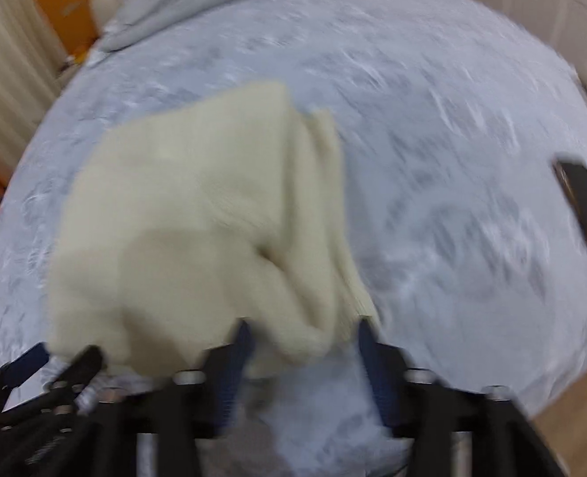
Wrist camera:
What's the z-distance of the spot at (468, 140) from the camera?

Approximately 240 millimeters.

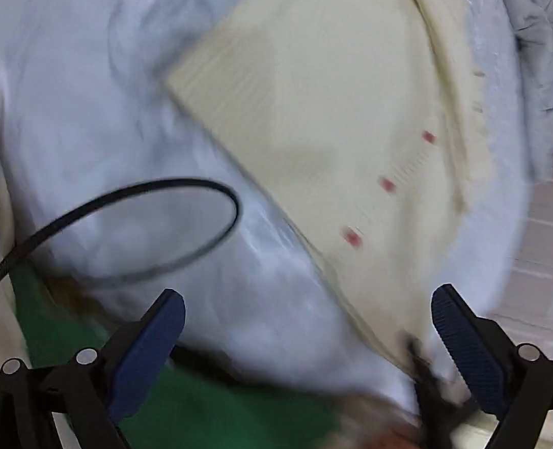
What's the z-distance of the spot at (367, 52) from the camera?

Approximately 256 millimeters.

